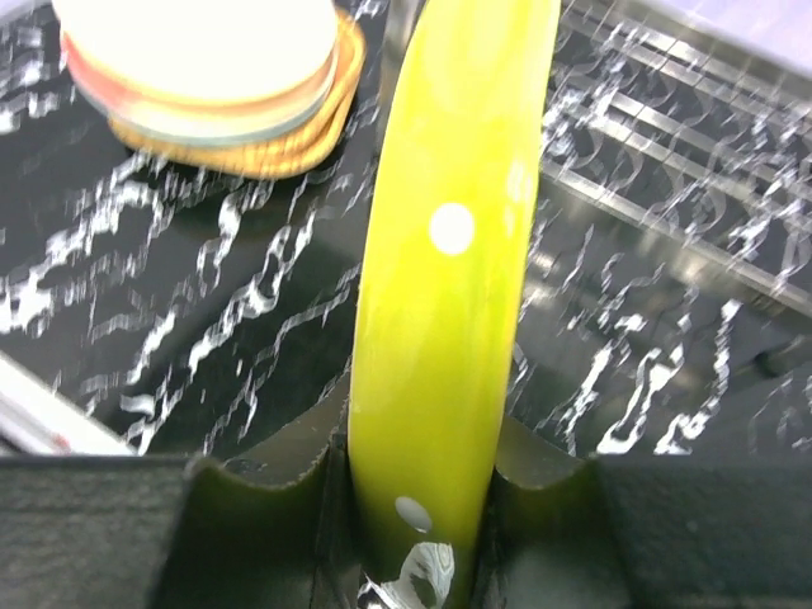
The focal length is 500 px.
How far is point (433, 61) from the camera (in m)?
0.079
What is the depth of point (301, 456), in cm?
8.3
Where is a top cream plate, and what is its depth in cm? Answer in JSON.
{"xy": [235, 51], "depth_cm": 38.6}
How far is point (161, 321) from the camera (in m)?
0.360
